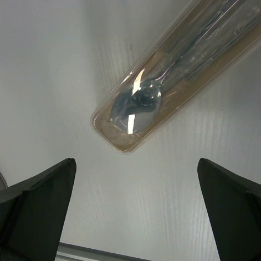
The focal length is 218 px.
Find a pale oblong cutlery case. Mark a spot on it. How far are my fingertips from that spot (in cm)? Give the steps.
Where the fingertips would meet: pixel (136, 163), depth ≈ 14.9 cm
Pale oblong cutlery case: pixel (180, 72), depth ≈ 16.6 cm
Ahead = object depth - fingertip depth = 16.6 - 14.9 = 1.7 cm
Right of the fingertips ≈ 3.4 cm
Down from the fingertips ≈ -6.7 cm
Total distance = sqrt(ahead^2 + right^2 + down^2) = sqrt(1.7^2 + 3.4^2 + (-6.7)^2) = 7.7 cm
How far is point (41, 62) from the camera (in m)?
0.21
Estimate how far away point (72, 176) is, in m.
0.14
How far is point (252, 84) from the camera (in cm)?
16.6
